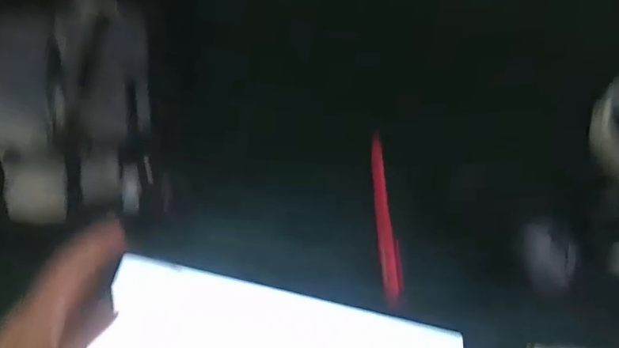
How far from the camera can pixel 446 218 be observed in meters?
0.381

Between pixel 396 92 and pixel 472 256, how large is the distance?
0.527 ft

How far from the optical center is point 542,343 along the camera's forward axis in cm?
31.9

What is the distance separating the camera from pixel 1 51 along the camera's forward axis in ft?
1.262

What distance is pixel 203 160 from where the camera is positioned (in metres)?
0.440

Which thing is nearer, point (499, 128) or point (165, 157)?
point (499, 128)

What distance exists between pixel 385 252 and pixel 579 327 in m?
0.140

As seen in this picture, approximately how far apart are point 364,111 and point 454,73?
87 millimetres

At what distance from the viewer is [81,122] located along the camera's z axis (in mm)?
369

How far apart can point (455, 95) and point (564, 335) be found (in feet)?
0.654

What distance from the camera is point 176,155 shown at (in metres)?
0.431

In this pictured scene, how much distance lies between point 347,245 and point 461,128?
0.468ft

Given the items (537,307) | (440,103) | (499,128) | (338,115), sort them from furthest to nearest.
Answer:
(338,115), (440,103), (499,128), (537,307)

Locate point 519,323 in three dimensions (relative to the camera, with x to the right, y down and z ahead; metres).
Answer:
(0.146, 0.104, 0.326)

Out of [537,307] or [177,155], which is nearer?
[537,307]

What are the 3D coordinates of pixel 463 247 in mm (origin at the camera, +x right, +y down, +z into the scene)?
(120, 57, 364)

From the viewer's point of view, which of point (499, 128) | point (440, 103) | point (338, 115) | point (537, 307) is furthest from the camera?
point (338, 115)

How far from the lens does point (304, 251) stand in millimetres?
431

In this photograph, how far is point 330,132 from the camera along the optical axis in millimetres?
446

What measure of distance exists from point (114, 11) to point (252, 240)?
0.240 meters

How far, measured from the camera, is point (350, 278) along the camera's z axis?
0.417 metres

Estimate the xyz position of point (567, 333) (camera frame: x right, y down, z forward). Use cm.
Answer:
(17.6, 10.9, 32.0)

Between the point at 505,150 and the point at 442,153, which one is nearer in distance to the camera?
the point at 505,150
